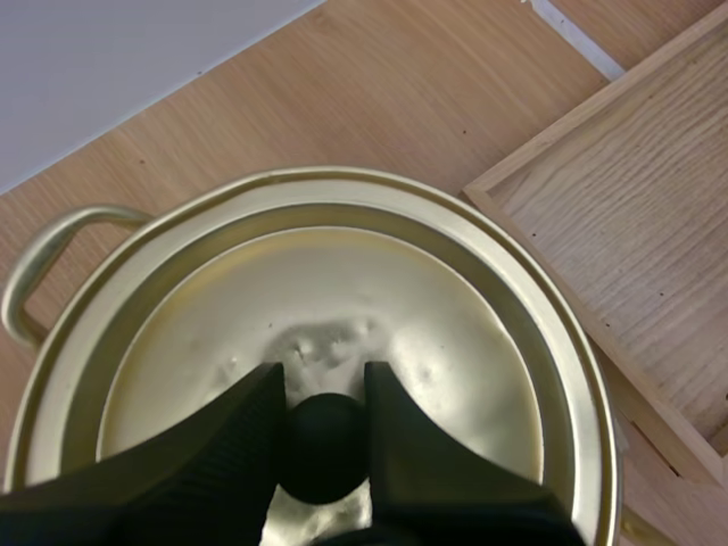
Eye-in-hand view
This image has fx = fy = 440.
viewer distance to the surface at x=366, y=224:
147 mm
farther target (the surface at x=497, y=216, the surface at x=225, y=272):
the surface at x=497, y=216
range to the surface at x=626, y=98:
233 mm
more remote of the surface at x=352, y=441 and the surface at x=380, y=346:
the surface at x=380, y=346
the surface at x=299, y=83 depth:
247 mm
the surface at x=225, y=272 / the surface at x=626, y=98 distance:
223 mm
